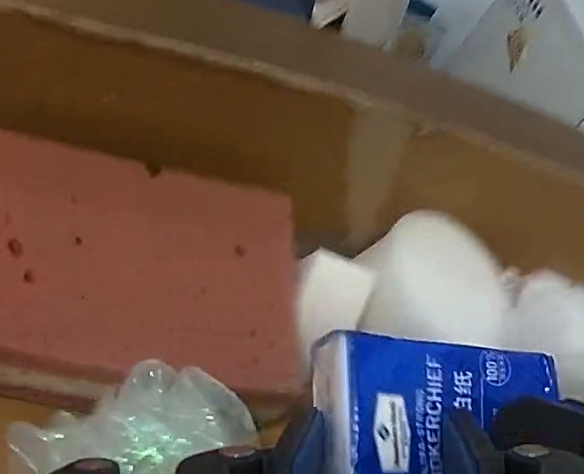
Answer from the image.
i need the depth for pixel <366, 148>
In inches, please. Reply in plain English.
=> The range from the camera to pixel <366, 148> is 8.2in.
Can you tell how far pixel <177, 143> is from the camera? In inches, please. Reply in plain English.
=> The depth of pixel <177, 143> is 7.8in.
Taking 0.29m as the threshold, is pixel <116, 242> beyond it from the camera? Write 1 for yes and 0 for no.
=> 0
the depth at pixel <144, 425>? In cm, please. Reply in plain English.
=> In camera coordinates, pixel <144, 425> has a depth of 13.4cm.
